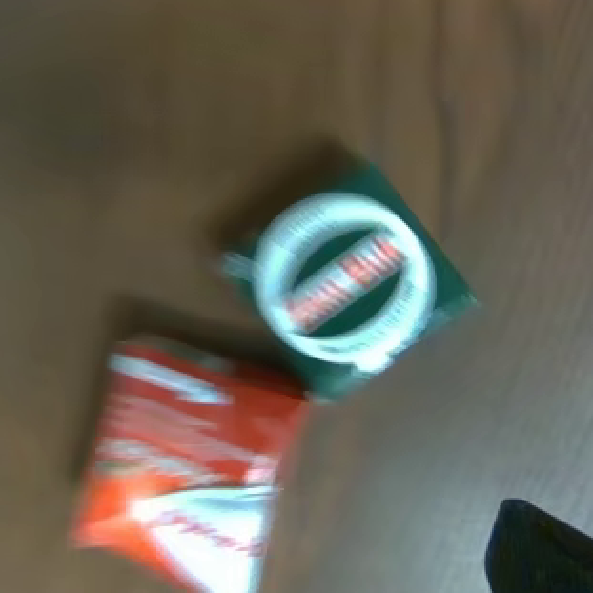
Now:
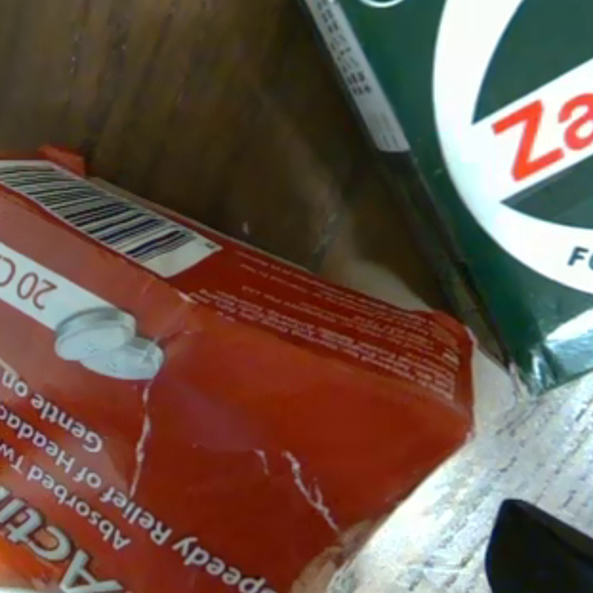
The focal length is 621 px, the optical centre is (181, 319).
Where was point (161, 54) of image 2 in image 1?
[184, 292]
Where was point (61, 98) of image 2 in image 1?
[149, 312]
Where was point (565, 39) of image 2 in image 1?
[295, 283]
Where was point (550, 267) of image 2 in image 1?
[312, 355]
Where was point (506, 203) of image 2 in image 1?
[292, 335]
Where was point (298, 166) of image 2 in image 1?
[242, 327]
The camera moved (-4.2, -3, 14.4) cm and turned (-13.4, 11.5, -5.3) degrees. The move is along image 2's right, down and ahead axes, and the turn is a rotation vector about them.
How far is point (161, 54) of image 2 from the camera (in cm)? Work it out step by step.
Same point in image 1: (184, 292)
Lens distortion: small
Without the rotation = (184, 292) rotated by (13.4, -11.5, 5.3) degrees = (65, 134)
Parallax in x = 65 − 161 = -96 px
Pixels from centre = 65 − 181 = -116 px
Depth = (focal length × move right − pixels from centre × move ahead) ÷ parallax = (621 × (-4.2) − (-116) × 14.4) ÷ (-96) = (-2608.2 − (-1670.4)) ÷ (-96) = -937.8 ÷ (-96) = 9.8 cm
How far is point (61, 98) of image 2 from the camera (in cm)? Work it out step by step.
Same point in image 1: (149, 312)
Lens distortion: small
Without the rotation = (149, 312) rotated by (13.4, -11.5, 5.3) degrees = (25, 151)
Parallax in y = 151 − 98 = 53 px
Pixels from centre = 151 − 319 = -168 px
Depth = (focal length × move down − pixels from centre × move ahead) ÷ parallax = (621 × (-3) − (-168) × 14.4) ÷ 53 = (-1863 − (-2419.2)) ÷ 53 = 556.2 ÷ 53 = 10.5 cm
